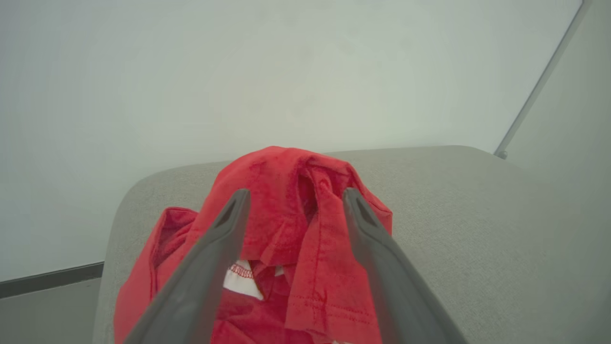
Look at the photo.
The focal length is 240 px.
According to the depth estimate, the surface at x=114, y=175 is 18 inches from the camera.
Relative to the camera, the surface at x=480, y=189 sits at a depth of 19 inches.
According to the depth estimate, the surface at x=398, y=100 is 24 inches from the camera.
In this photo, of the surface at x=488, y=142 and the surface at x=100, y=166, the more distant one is the surface at x=488, y=142.
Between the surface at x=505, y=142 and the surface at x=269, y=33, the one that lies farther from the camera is the surface at x=505, y=142.
